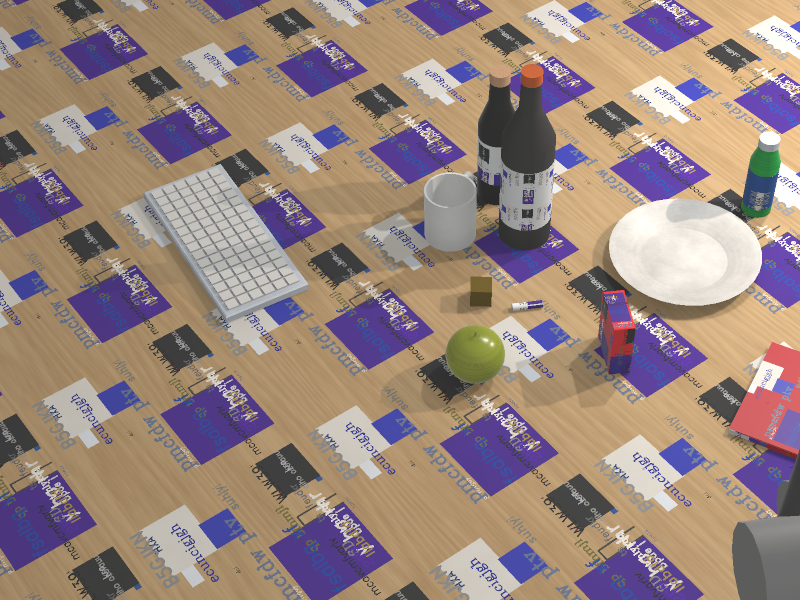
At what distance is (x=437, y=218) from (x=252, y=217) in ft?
0.934

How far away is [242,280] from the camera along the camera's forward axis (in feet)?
7.109

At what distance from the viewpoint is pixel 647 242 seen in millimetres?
2218

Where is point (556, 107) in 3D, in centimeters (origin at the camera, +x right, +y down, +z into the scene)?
(25.2, -31.1, 244.0)

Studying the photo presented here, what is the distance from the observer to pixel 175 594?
183.0 centimetres

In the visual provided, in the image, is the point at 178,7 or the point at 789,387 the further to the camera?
the point at 178,7

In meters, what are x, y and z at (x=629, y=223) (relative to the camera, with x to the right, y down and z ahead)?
(0.338, -0.113, 2.228)

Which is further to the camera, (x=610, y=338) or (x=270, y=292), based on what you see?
(x=270, y=292)

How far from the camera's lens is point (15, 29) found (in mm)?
2619

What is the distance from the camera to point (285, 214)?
2.284m

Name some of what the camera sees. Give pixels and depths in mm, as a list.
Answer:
- box [616, 332]: 1989 mm

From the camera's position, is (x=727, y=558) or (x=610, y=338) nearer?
(x=727, y=558)

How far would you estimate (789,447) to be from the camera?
1948 millimetres

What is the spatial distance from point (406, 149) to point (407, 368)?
1.488 feet

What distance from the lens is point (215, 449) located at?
6.498ft

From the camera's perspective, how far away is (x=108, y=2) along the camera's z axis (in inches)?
105.00

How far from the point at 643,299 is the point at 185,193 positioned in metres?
0.706

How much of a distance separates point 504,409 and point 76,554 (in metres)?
0.583
